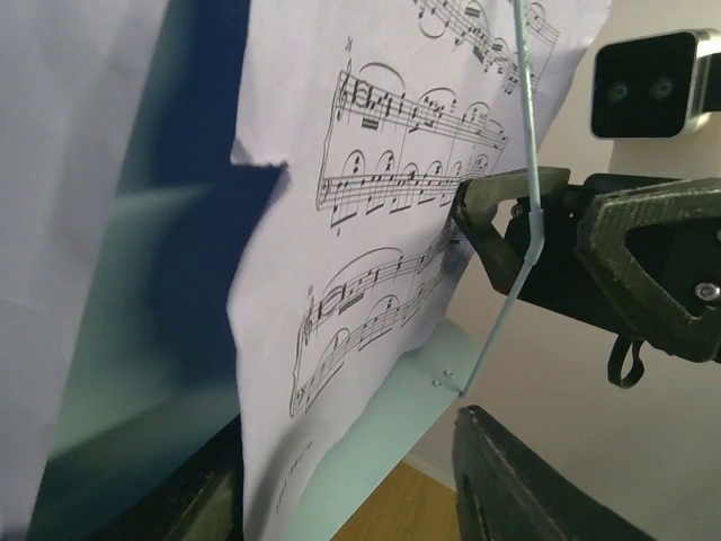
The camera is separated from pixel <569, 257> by 205 mm.
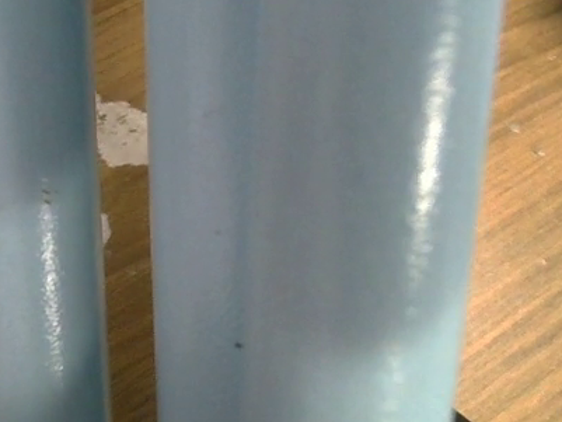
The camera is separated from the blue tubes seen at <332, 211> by 50 mm.
